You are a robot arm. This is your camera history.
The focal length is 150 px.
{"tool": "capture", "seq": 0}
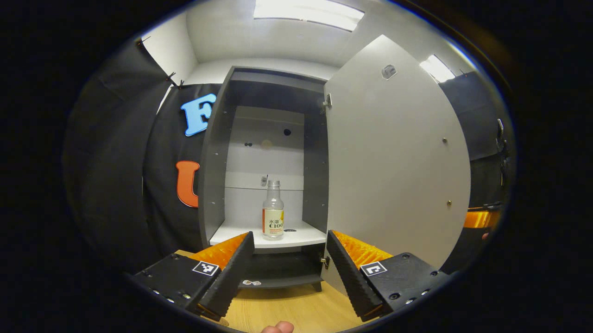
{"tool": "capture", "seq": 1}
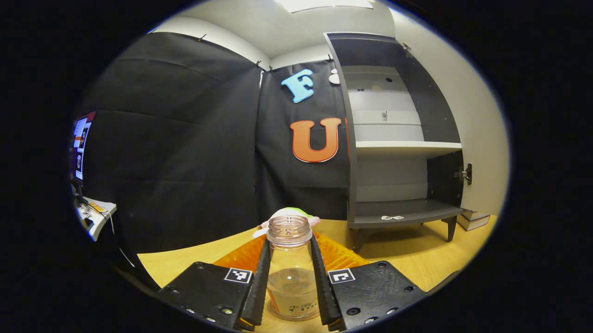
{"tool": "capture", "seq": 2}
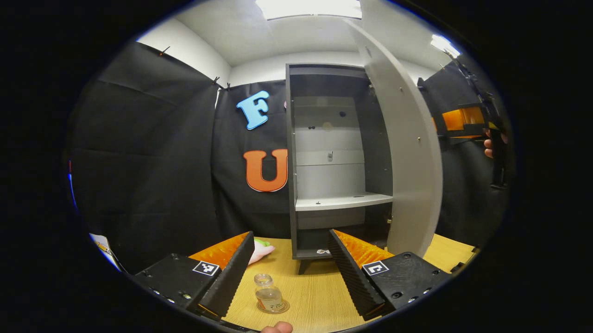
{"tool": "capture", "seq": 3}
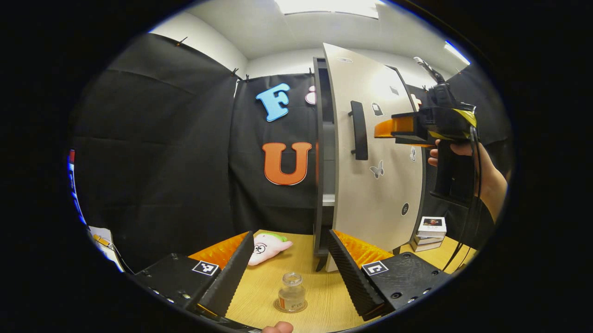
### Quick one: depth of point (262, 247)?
49.4 centimetres

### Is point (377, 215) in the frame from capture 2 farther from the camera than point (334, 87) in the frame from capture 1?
No

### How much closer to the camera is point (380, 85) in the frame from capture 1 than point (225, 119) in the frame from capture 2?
42.4 centimetres

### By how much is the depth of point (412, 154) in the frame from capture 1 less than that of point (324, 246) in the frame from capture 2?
10.9 centimetres

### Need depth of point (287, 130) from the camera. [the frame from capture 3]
91.6 centimetres

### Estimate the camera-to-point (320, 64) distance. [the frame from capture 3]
43.8 centimetres

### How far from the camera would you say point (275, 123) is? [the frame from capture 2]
94.1 centimetres

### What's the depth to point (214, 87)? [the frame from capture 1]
69.0 centimetres

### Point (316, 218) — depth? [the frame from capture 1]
45.3 centimetres

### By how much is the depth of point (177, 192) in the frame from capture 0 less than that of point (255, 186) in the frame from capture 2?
25.7 centimetres

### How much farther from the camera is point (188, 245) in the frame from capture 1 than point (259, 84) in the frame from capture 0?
15.3 centimetres

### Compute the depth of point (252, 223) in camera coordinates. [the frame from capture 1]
85.9 centimetres

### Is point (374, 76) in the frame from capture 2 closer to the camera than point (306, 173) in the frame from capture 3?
Yes

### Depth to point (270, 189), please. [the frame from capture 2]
88.0 centimetres

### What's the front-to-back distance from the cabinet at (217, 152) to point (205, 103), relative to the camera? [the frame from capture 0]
34.2 centimetres

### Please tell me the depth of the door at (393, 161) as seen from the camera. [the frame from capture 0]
21.2 centimetres

